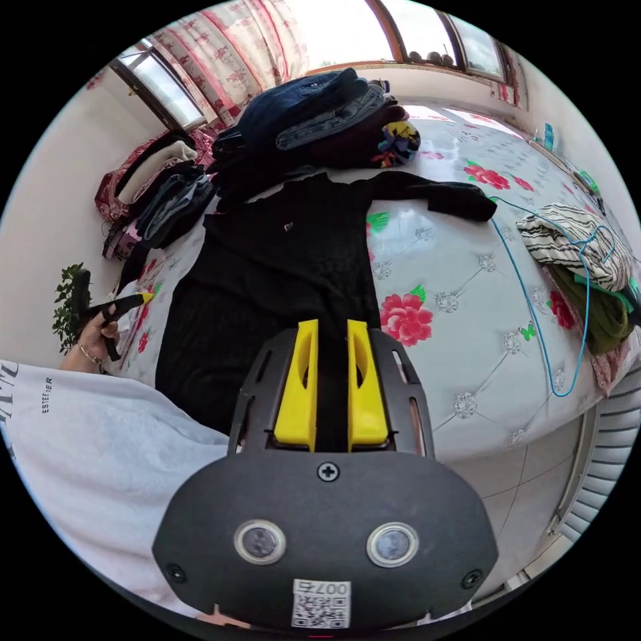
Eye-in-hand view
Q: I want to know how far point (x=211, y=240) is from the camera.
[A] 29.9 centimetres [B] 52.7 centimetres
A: B
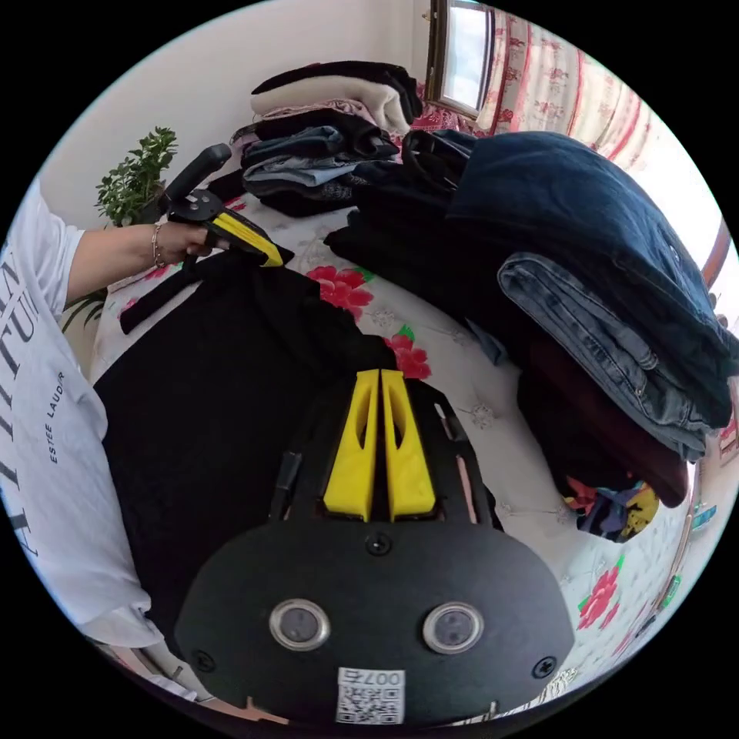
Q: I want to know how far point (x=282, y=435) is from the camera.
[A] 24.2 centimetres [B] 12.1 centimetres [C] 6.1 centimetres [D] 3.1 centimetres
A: A
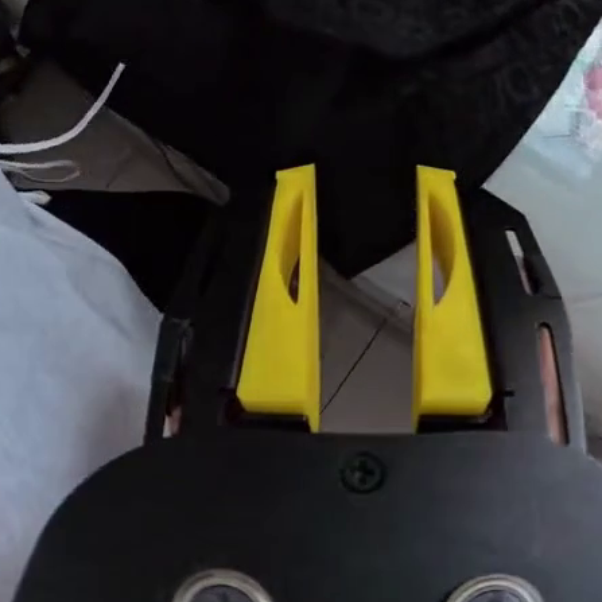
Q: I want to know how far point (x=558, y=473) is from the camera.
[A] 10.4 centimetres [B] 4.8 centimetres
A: B
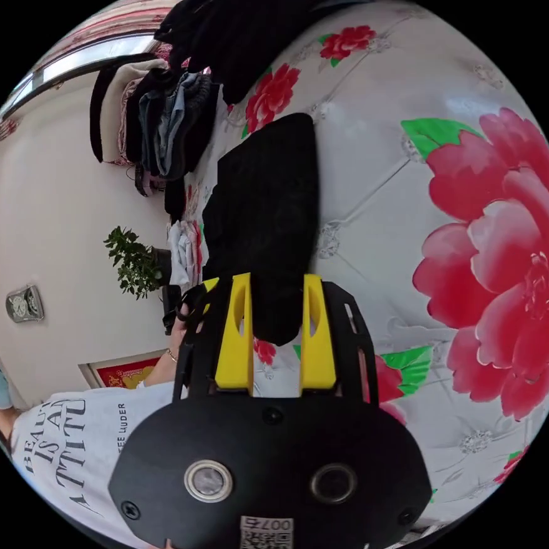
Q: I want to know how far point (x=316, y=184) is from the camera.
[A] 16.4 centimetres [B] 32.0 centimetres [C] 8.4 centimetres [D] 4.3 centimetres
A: A
